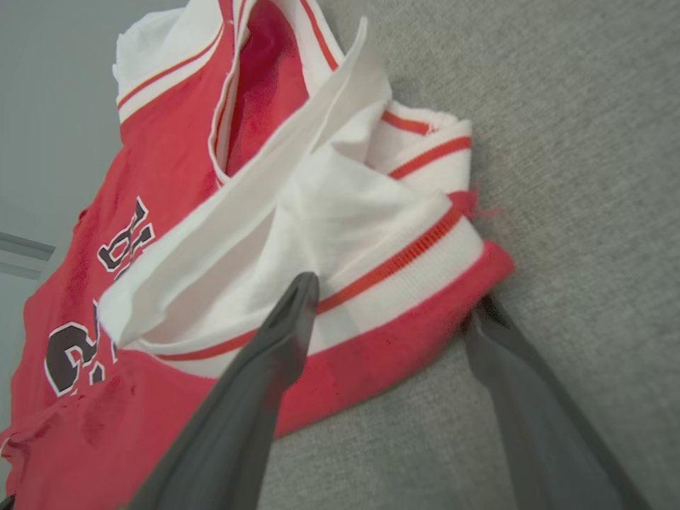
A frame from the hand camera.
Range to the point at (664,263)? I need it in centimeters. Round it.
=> The point at (664,263) is at a depth of 7 cm.
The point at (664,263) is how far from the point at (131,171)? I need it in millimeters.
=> Between the point at (131,171) and the point at (664,263), the distance is 279 mm.
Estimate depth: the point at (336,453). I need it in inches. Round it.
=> From the lens, the point at (336,453) is about 4 in away.
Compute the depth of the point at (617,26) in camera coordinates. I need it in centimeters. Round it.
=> The point at (617,26) appears at a camera distance of 8 cm.
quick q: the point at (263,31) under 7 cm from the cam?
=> no
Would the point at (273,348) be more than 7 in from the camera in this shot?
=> no
